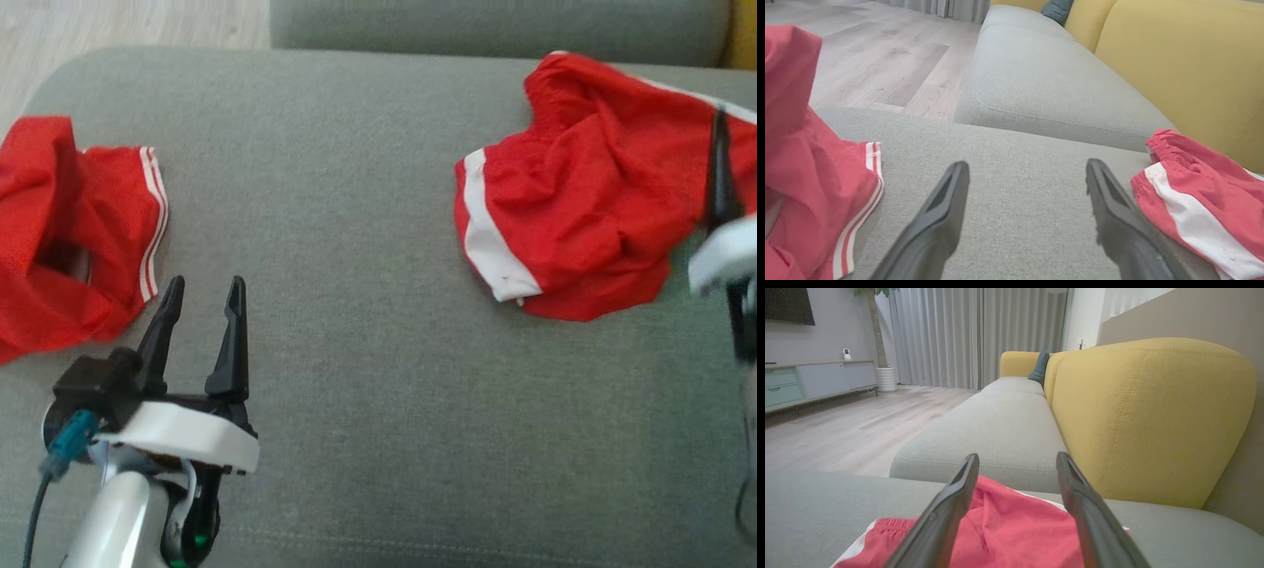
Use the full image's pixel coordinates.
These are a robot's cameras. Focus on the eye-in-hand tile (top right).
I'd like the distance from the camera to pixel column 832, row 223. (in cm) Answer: Roughly 20.4 centimetres.
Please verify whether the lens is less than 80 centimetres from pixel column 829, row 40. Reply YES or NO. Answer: NO.
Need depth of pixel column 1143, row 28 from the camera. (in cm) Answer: Roughly 112.7 centimetres.
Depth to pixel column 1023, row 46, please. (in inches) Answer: Roughly 41.8 inches.
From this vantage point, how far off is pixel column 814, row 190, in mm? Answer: Roughly 182 millimetres.
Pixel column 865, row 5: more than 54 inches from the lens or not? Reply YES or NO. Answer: YES.
